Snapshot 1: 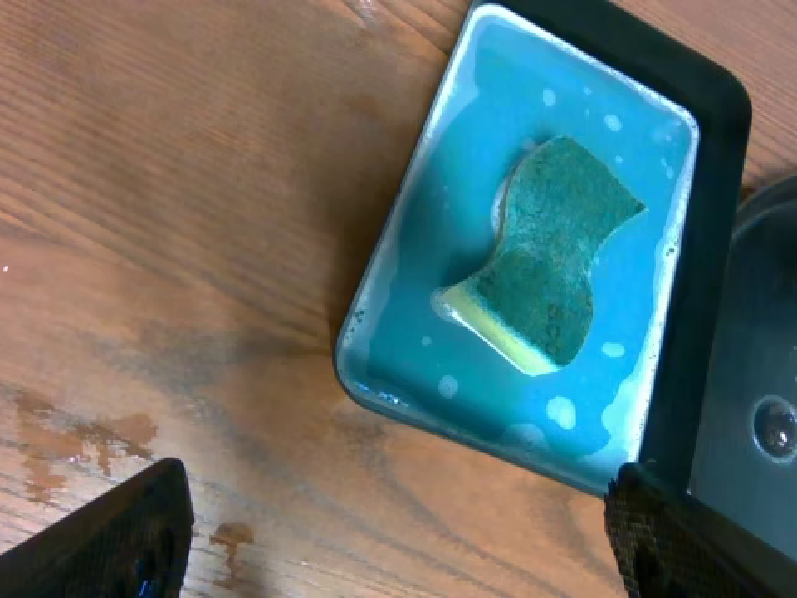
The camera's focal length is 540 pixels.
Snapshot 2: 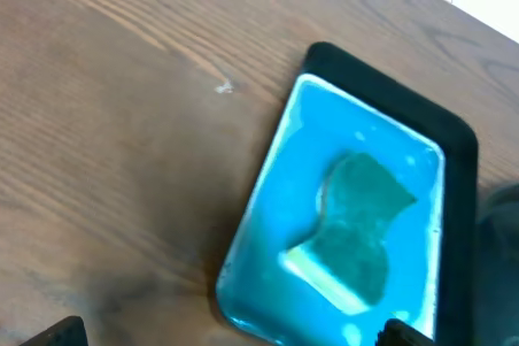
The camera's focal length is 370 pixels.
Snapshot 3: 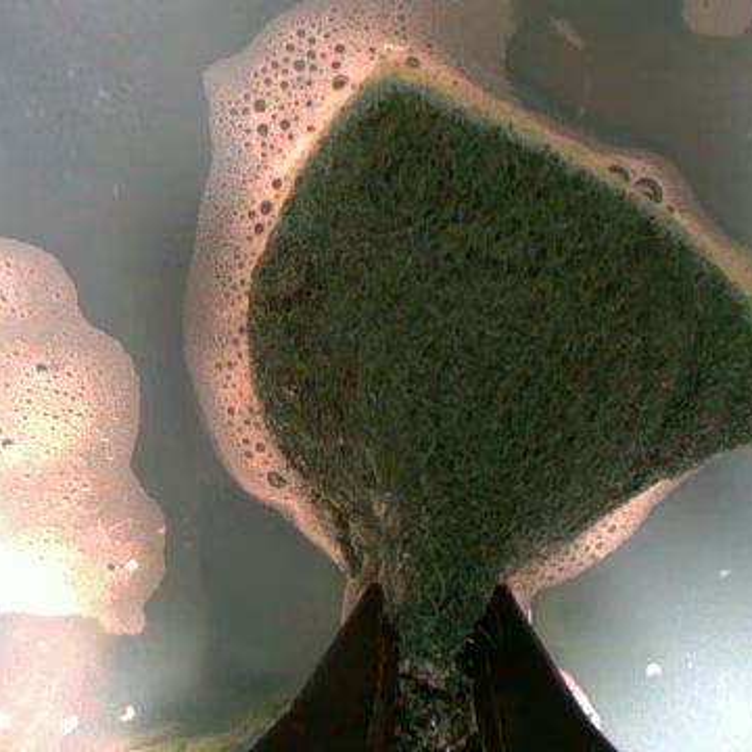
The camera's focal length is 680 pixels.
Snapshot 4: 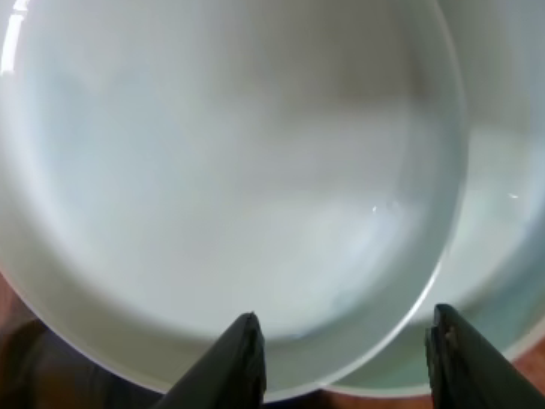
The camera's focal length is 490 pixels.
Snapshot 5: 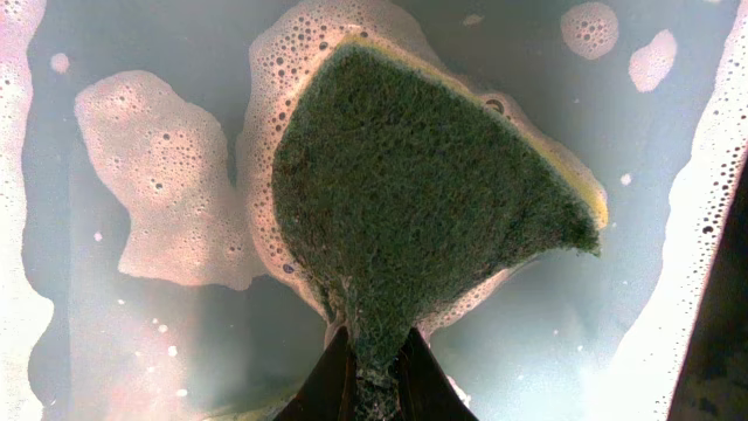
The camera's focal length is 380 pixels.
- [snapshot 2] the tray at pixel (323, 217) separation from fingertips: 20 centimetres
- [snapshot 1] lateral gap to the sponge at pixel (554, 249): Right by 8 centimetres
